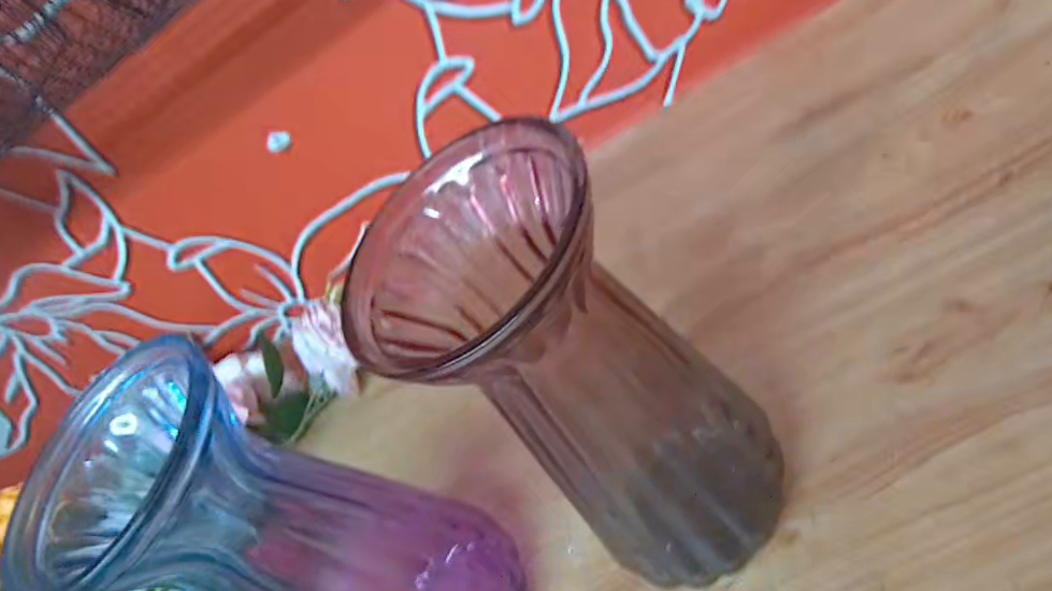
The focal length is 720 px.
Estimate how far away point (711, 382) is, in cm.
31.3
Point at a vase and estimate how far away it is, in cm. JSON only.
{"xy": [499, 241], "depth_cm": 28.0}
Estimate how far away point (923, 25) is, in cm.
48.1
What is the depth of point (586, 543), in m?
0.413
